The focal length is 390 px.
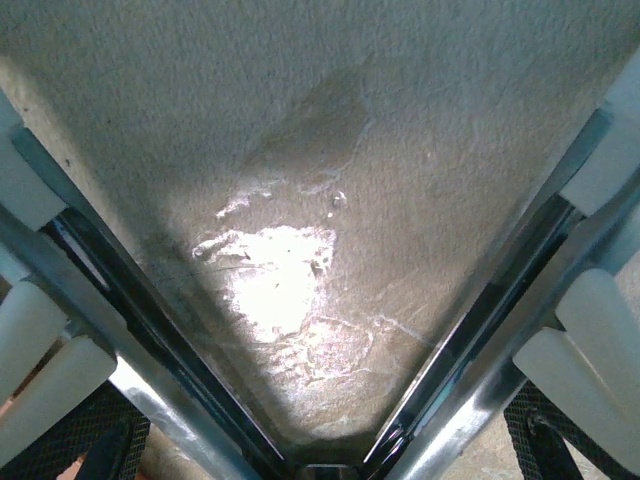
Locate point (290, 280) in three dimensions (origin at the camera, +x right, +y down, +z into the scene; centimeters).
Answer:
(-0.6, 0.9, 8.2)

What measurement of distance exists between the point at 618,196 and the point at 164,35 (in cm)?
7.1

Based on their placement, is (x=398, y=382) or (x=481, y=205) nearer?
(x=481, y=205)

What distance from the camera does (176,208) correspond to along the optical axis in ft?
0.245

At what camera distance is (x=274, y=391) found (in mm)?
99

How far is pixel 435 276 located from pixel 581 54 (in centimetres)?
4.5

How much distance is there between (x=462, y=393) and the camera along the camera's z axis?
7.1cm

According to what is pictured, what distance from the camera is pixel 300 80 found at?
6.3 cm

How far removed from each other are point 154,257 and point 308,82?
0.047m

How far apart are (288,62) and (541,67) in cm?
4.0

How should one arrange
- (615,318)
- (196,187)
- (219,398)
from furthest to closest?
(219,398)
(196,187)
(615,318)

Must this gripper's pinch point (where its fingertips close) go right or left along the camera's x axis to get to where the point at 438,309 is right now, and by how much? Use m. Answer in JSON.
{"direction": "right", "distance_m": 0.024}

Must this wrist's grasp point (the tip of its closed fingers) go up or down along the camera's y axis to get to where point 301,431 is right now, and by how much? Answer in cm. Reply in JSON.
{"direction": "down", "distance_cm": 2.0}

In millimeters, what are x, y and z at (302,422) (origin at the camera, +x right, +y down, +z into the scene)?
(-5, 50, 105)

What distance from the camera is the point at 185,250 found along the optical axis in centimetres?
7.9

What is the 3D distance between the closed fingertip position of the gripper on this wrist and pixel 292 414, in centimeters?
1.8

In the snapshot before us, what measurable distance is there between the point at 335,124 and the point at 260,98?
13 mm

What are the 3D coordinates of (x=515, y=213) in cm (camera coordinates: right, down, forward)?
(3.7, -0.5, 7.4)

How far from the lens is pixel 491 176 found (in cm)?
7.1

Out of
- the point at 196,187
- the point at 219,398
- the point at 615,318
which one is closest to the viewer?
the point at 615,318

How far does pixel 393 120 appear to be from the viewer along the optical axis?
2.60 inches

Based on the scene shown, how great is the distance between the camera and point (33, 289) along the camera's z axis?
0.056 meters

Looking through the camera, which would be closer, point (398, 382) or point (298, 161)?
point (298, 161)

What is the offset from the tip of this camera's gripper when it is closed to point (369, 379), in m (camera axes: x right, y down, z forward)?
(0.011, 0.002, 0.001)

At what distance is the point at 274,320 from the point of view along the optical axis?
0.088 meters
